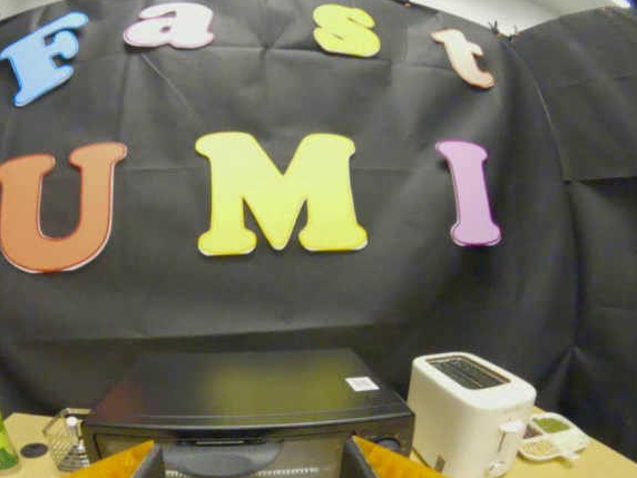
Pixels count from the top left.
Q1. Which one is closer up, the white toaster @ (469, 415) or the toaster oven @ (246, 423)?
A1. the toaster oven

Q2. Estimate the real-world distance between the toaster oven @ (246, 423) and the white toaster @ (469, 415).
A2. 27.5 cm

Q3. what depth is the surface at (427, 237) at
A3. 79.5 cm

